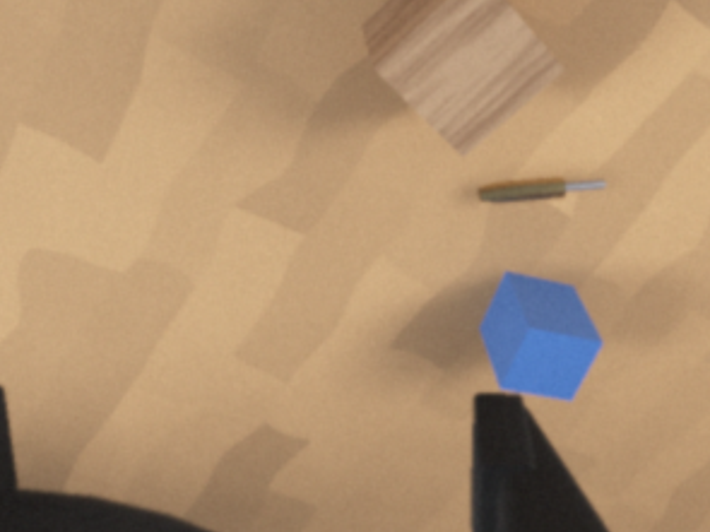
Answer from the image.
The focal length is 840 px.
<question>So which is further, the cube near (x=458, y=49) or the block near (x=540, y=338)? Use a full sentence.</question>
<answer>Depth comparison of the cube near (x=458, y=49) and the block near (x=540, y=338): the farther is the block.</answer>
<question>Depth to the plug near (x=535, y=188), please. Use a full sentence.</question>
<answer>The plug near (x=535, y=188) has a depth from the camera of 13.1 inches.</answer>
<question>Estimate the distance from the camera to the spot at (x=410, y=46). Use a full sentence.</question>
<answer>The spot at (x=410, y=46) is at a depth of 10.2 inches.</answer>
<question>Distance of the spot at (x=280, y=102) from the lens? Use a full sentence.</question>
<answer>Measured from the camera, the spot at (x=280, y=102) is 12.3 inches away.</answer>
